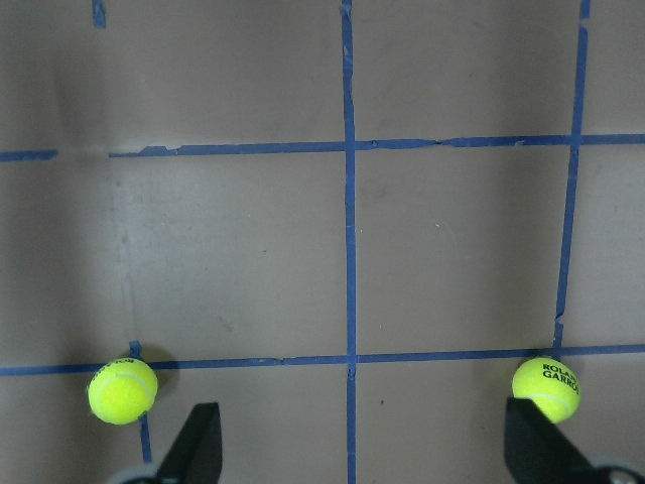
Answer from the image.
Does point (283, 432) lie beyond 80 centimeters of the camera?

no

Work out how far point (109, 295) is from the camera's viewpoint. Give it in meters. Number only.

0.52

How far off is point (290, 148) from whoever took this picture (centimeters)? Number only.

49

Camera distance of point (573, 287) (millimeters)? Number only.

528

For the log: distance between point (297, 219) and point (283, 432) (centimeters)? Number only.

26

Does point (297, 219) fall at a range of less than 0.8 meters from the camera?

yes

